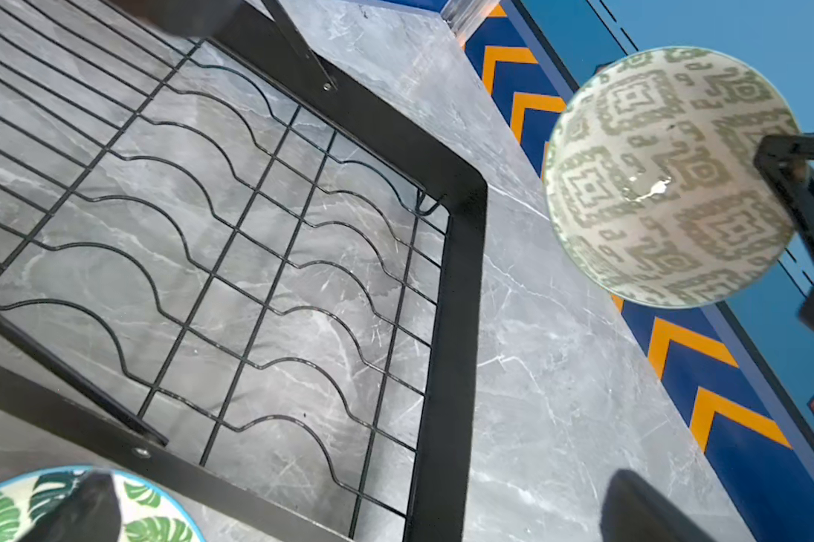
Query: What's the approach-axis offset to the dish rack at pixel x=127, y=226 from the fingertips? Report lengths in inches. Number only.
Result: 8.2
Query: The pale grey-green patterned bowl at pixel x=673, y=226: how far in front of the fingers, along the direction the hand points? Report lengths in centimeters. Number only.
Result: 18.8
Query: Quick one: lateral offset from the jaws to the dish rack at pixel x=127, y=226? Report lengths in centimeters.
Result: left: 14.7
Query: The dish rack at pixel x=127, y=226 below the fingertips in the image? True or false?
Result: false
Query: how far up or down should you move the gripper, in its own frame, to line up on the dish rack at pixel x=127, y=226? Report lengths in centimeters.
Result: down: 5.5
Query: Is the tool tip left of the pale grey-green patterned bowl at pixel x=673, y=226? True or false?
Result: true
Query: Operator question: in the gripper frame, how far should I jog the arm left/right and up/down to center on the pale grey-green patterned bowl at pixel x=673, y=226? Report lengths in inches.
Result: right: 6.8, then down: 1.7
